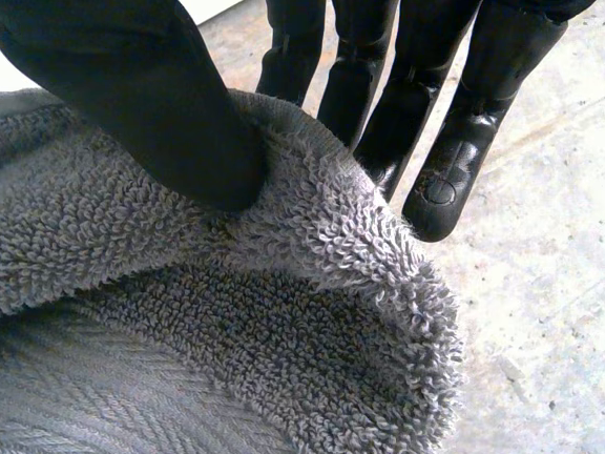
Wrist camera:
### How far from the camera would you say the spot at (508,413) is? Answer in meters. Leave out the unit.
0.61

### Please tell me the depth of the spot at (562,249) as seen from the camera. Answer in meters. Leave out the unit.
0.65

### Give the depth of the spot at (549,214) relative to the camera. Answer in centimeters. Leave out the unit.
67

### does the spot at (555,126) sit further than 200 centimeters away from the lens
no

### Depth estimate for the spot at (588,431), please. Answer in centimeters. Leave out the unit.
59

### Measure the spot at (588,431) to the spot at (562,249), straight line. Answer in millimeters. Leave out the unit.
266

